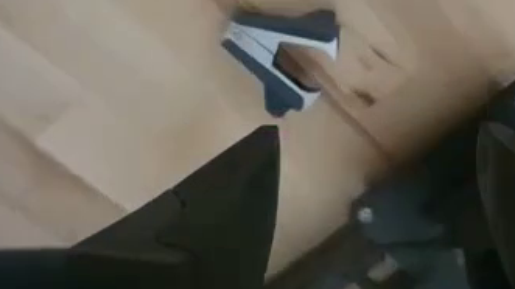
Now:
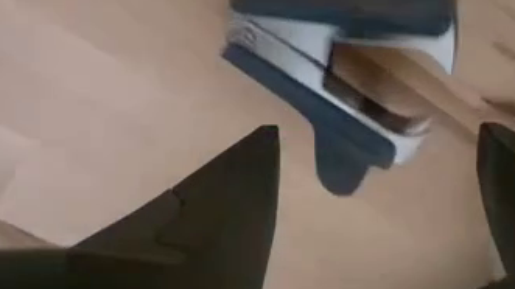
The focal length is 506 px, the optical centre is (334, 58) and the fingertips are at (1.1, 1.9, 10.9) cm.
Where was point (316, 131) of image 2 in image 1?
[265, 87]
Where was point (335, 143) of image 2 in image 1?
[274, 94]
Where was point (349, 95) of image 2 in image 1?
[284, 73]
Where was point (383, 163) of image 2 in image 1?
[297, 108]
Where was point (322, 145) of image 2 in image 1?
[268, 94]
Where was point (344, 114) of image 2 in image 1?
[281, 80]
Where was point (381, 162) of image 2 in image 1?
[296, 107]
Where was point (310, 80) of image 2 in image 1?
[266, 62]
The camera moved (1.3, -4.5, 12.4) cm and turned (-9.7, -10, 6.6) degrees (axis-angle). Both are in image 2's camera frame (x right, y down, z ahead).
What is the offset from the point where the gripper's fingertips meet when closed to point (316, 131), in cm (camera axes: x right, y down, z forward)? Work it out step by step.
Same point in image 1: (265, 87)
Lens distortion: small
With the camera's turn undone = (265, 87) rotated by (9.7, 10, -6.6) degrees = (352, 4)
Disparity in y = 4 - 131 = -127 px
Pixels from centre = 4 - 58 = -54 px
Depth = (focal length * move down - pixels from centre * move ahead) / disparity = (506 * (-4.5) - (-54) * 12.4) / (-127) = (-2277 - (-669.6)) / (-127) = -1607.4 / (-127) = 12.7 cm
Right of the camera = (x - centre x) * depth / focal length = (316 - 334) * 12.7 / 506 = -0.5 cm
Down from the camera = (y - centre y) * depth / focal length = (131 - 58) * 12.7 / 506 = 1.8 cm
Offset = (right, down, depth) - fingertips = (-0.5, 1.8, 12.7) - (1.1, 1.9, 10.9) = (-1.6, -0.1, 1.8) cm
Between the fingers? no
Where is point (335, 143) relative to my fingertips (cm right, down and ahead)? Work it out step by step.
Same point in image 1: (274, 94)
Lens distortion: small
With the camera's turn undone = (274, 94) rotated by (9.7, 10, -6.6) degrees = (362, 10)
Disparity in y = 10 - 143 = -133 px
Pixels from centre = 10 - 58 = -48 px
Depth = (focal length * move down - pixels from centre * move ahead) / disparity = (506 * (-4.5) - (-48) * 12.4) / (-133) = (-2277 - (-595.2)) / (-133) = -1681.8 / (-133) = 12.6 cm
Right of the camera = (x - centre x) * depth / focal length = (335 - 334) * 12.6 / 506 = 0.0 cm
Down from the camera = (y - centre y) * depth / focal length = (143 - 58) * 12.6 / 506 = 2.1 cm
Offset = (right, down, depth) - fingertips = (0.0, 2.1, 12.6) - (1.1, 1.9, 10.9) = (-1.1, 0.2, 1.7) cm
Between the fingers? maybe
